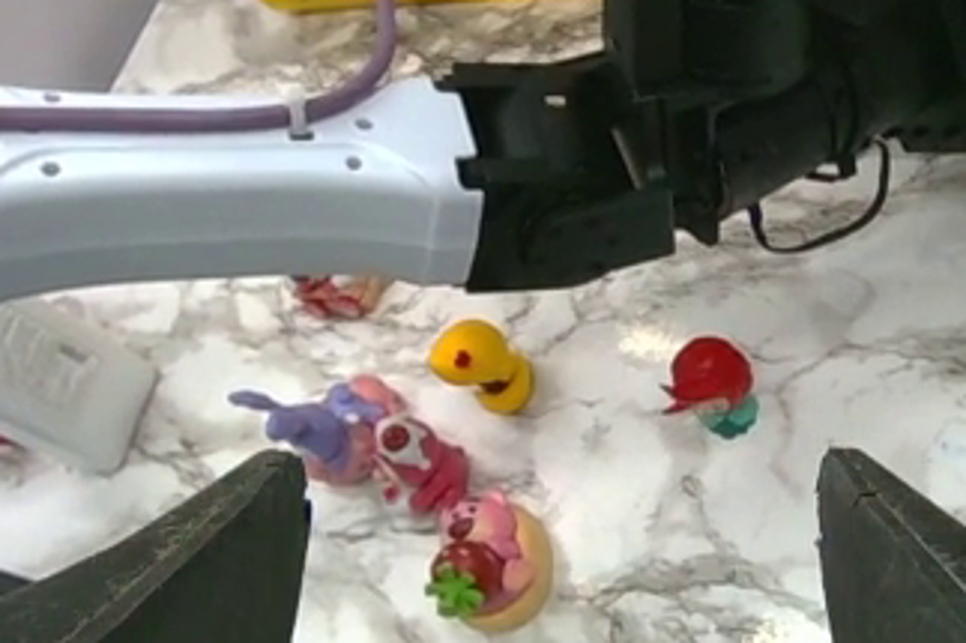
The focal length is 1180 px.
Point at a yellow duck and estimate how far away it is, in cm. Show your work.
Position in the image: (468, 357)
Opposite edges: (440, 335), (530, 395)
Apparent size = √((530 − 440)² + (395 − 335)²) = 108 px
Physical size ≈ 5.6 cm
Depth = focal length × physical size / apparent size = 1180 × 5.6 / 108 = 61.2 cm
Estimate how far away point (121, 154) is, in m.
0.362
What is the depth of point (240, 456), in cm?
68.8
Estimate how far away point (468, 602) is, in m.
0.511
